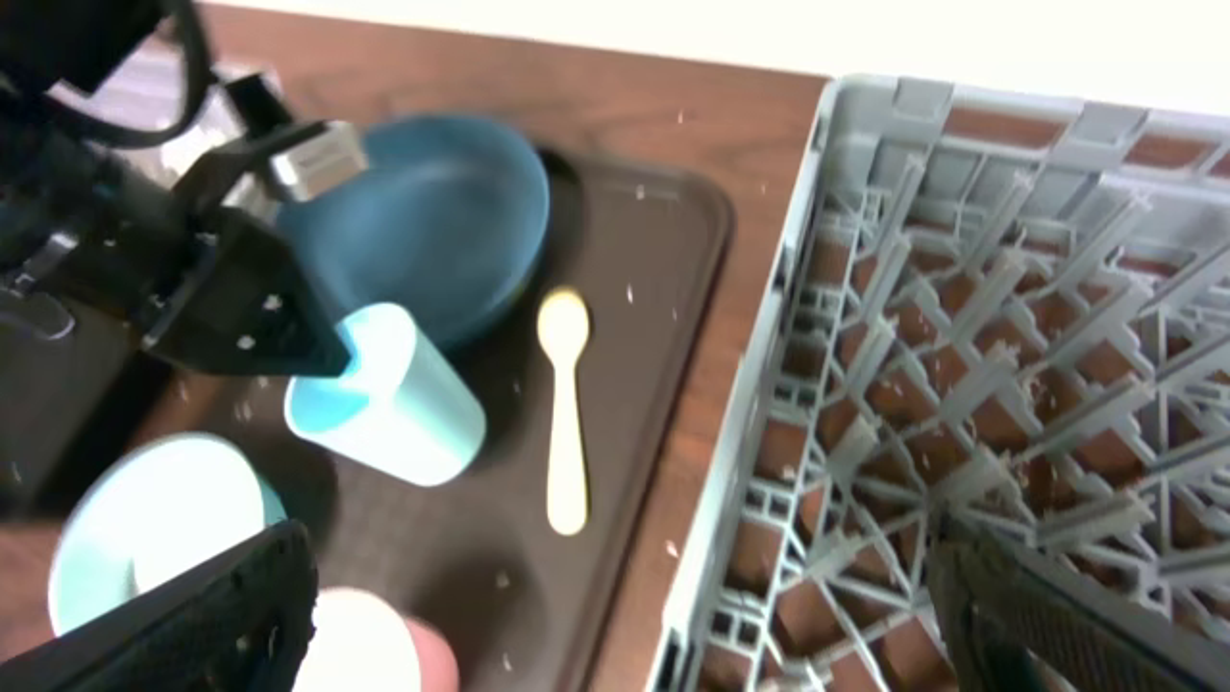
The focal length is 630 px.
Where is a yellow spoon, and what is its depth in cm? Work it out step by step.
Location: (562, 314)
Edges: (564, 289), (564, 533)
Size in pixels = 533 - 289 = 244 px
Real size ~ 16.1 cm
Distance from the camera = focal length * real size / size in pixels = 630 * 16.1 / 244 = 41.6 cm
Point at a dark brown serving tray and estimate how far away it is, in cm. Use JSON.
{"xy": [419, 544], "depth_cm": 36.5}
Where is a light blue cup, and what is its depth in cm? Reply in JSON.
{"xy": [181, 500], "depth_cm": 37.1}
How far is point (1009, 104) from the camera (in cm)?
34.0
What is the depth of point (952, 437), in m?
0.348
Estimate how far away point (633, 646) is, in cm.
32.5
